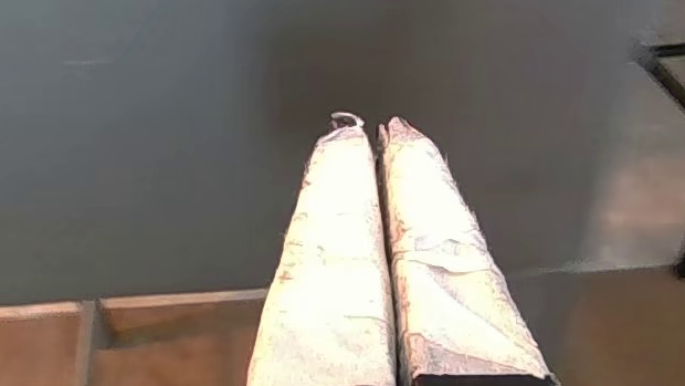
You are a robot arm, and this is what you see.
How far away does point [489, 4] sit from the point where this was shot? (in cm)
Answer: About 21.4 cm
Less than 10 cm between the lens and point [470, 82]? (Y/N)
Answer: N
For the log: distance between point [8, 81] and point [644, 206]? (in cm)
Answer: About 106.6 cm
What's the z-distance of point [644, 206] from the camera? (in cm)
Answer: About 111.7 cm
